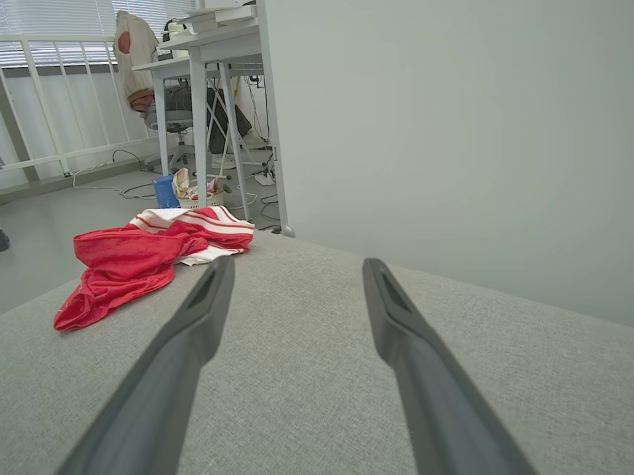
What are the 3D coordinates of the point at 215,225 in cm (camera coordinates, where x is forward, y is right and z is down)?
(47.0, -15.1, -1.8)

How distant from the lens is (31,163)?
208.6cm

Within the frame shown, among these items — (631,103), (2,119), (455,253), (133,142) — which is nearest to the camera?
(631,103)

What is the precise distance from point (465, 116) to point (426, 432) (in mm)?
547

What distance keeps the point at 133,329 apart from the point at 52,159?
2624 millimetres

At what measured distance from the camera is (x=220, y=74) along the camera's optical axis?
1.41m

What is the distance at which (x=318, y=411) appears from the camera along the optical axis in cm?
23.8

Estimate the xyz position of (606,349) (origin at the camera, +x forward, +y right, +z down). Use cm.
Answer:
(29.4, 25.0, 9.8)

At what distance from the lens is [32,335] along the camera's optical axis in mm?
336

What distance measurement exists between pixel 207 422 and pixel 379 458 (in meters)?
0.12

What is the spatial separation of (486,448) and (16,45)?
304.4 centimetres

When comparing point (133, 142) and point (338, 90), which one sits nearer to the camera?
point (338, 90)

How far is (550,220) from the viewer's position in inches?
19.87

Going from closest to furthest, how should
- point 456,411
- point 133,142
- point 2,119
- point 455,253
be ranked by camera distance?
1. point 456,411
2. point 455,253
3. point 2,119
4. point 133,142

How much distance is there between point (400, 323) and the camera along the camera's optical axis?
0.275 feet

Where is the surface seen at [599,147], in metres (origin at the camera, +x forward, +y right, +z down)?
(0.438, 0.364, -0.116)

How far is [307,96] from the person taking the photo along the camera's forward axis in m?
0.68

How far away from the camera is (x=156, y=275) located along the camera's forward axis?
0.41 metres

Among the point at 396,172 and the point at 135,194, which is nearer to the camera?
the point at 396,172

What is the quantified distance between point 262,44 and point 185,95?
5.973ft

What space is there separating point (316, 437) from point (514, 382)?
0.513 ft

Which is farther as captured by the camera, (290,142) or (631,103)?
(290,142)

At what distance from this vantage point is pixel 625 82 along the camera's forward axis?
399 millimetres
